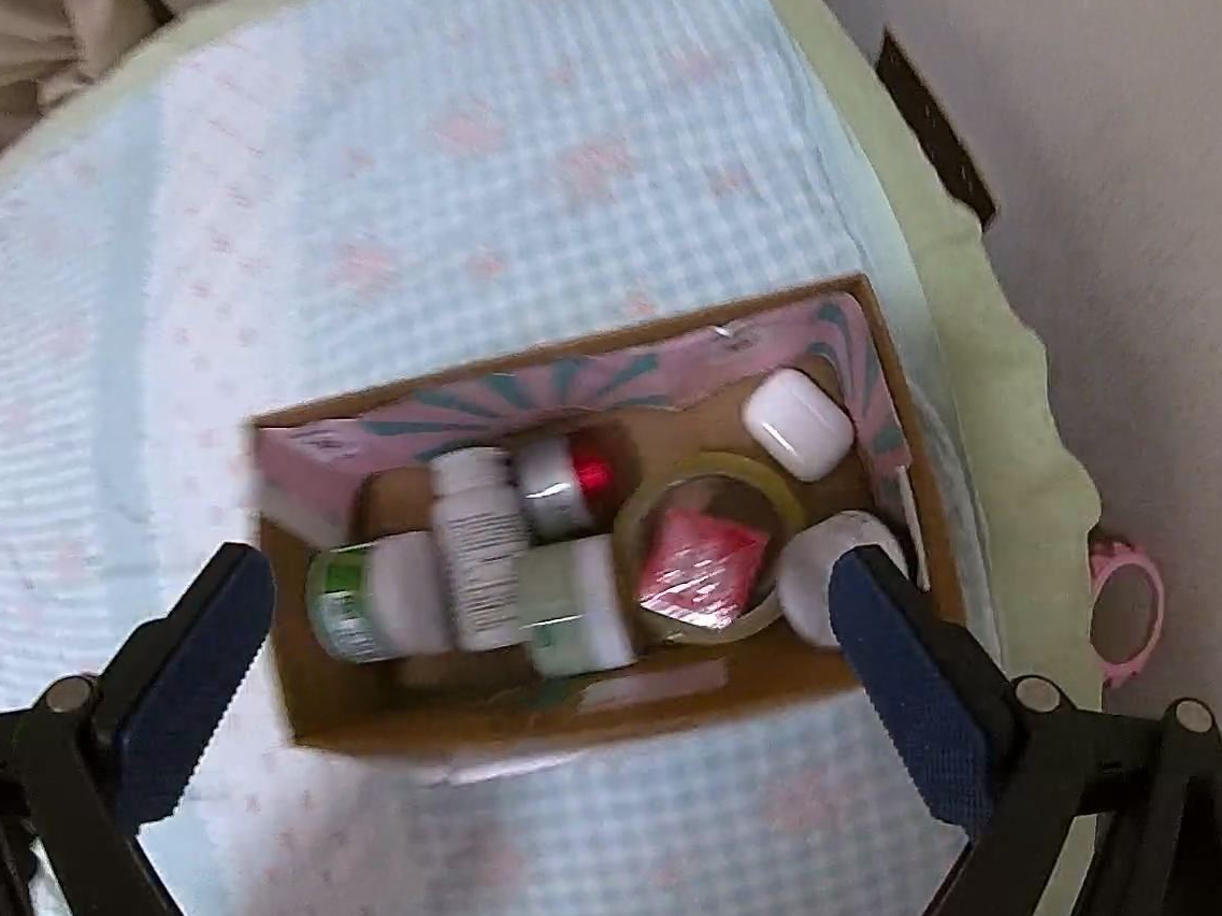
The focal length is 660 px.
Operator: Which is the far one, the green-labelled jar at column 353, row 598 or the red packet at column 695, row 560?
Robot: The green-labelled jar sits farther back.
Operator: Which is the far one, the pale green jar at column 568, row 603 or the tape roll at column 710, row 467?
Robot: The tape roll sits farther back.
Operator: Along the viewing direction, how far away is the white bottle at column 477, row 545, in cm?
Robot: The depth is 32.5 cm.
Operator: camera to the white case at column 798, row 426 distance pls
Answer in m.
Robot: Estimated at 0.327 m.
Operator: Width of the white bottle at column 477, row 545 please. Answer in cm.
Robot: Something like 4.8 cm.
